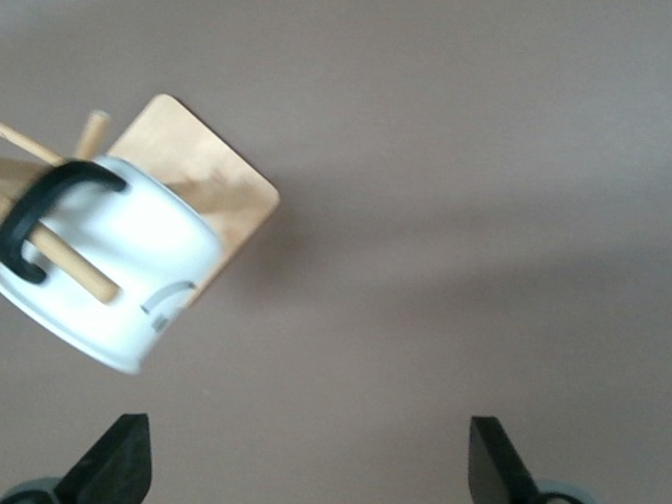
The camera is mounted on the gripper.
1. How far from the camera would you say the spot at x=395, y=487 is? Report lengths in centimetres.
Maybe 57.6 centimetres.
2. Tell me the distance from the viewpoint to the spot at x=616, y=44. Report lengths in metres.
The camera is 0.541 metres from the spot at x=616, y=44.
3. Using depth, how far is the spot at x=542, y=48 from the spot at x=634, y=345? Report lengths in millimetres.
approx 323 millimetres
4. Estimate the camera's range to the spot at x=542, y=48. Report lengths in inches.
That's 21.4 inches.
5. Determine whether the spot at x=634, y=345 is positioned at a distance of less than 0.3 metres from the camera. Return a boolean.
false
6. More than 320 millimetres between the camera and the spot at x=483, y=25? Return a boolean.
true
